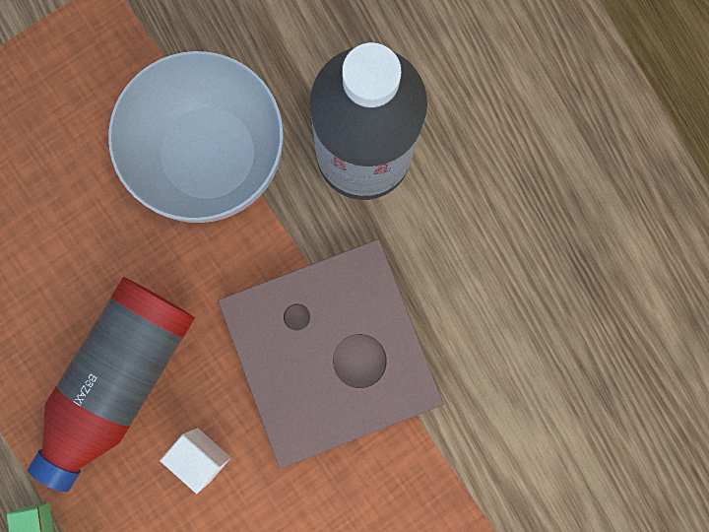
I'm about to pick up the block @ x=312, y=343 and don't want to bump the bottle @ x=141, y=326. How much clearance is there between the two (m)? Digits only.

0.02

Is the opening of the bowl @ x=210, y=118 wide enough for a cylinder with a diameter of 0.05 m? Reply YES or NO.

YES

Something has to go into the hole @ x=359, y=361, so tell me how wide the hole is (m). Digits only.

0.04

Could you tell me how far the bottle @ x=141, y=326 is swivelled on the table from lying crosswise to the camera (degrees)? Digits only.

60

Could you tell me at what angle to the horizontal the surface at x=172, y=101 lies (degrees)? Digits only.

49

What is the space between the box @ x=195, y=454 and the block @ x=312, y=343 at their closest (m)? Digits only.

0.03

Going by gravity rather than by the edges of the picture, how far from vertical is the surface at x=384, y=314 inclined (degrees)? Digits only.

90

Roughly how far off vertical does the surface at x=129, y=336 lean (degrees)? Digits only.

84

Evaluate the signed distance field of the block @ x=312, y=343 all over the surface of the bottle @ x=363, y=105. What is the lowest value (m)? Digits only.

0.03

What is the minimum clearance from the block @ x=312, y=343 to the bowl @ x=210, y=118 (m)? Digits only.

0.05

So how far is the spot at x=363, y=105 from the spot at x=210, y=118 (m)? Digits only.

0.19

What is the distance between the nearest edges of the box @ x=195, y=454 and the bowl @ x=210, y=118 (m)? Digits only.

0.13

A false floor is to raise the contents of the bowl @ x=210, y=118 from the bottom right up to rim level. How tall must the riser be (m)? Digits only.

0.05

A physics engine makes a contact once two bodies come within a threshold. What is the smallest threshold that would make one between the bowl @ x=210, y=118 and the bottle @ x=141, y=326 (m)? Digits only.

0.05

